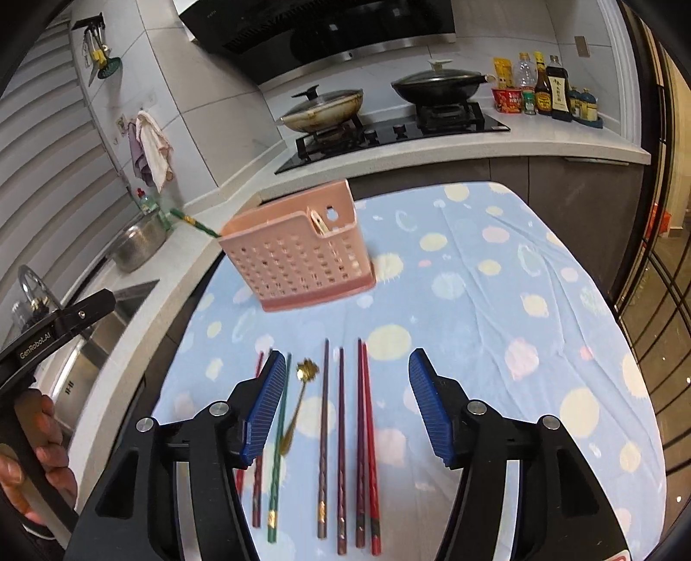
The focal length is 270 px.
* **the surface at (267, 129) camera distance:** 1044 millimetres
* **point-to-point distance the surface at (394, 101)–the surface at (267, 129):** 588 millimetres
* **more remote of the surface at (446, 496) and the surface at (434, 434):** the surface at (446, 496)
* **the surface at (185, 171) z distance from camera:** 730 millimetres
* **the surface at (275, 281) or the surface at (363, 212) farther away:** the surface at (363, 212)
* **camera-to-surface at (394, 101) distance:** 950 millimetres
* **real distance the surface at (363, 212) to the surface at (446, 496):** 485 millimetres
